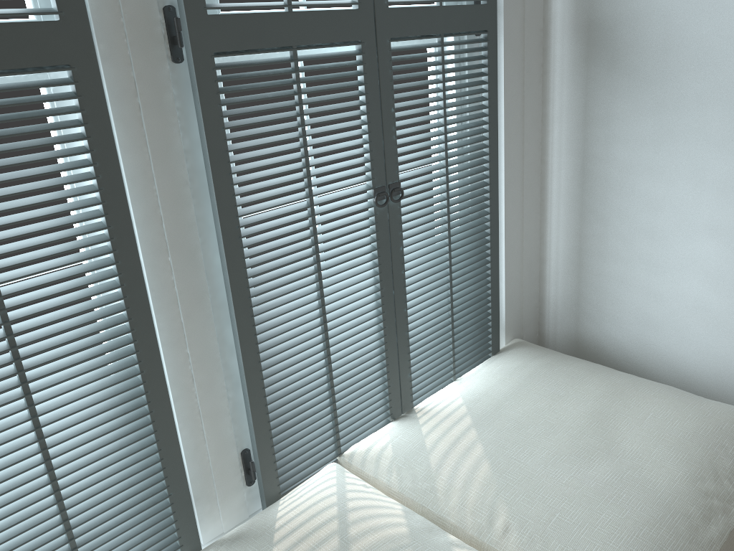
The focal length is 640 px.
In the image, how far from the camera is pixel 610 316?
6.15ft

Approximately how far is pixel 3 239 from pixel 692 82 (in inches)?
59.1

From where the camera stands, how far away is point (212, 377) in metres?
1.27

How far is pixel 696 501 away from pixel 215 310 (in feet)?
3.29

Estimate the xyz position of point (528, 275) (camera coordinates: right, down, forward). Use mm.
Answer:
(501, -1, 1970)

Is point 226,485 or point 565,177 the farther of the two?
point 565,177

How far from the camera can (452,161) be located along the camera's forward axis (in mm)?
1590

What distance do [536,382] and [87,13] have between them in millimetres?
1294

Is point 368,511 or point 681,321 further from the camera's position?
point 681,321

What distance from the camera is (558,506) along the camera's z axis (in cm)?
124

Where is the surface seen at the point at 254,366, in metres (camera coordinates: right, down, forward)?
(-0.22, 0.18, 1.27)

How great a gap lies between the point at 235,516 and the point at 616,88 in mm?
1410

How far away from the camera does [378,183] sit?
1409 millimetres

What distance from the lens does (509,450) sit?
141 centimetres

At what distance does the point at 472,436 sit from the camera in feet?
4.81

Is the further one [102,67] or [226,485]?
[226,485]

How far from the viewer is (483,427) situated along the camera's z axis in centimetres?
149

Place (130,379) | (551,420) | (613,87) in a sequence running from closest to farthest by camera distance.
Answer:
(130,379) < (551,420) < (613,87)

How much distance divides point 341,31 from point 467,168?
521 mm

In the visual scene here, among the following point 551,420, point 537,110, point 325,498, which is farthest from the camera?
point 537,110

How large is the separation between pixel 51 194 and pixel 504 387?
1154 mm

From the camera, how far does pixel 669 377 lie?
5.89 ft

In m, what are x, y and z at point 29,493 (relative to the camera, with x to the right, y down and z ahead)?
(-0.53, 0.34, 1.00)
